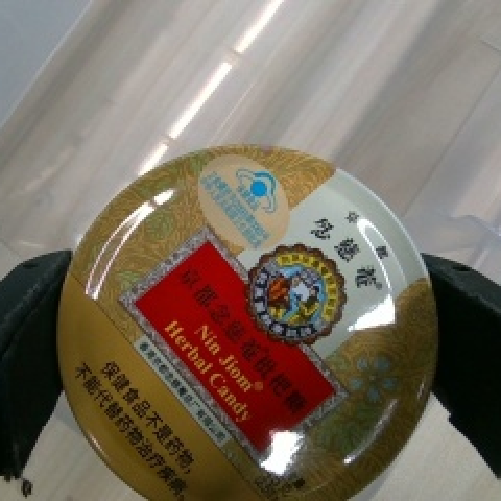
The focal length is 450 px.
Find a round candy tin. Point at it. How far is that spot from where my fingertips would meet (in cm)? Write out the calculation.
Where the fingertips would meet: at (239, 276), depth: about 11.2 cm
Round candy tin: at (249, 328), depth: about 7.5 cm
Ahead = object depth - fingertip depth = 7.5 - 11.2 = -3.7 cm
Right of the fingertips: about -0.2 cm
Down from the fingertips: about 0.6 cm
Distance = sqrt(ahead^2 + right^2 + down^2) = sqrt((-3.7)^2 + (-0.2)^2 + 0.6^2) = 3.8 cm
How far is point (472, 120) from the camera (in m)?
0.214
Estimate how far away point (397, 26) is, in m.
0.219
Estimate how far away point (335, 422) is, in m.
0.074
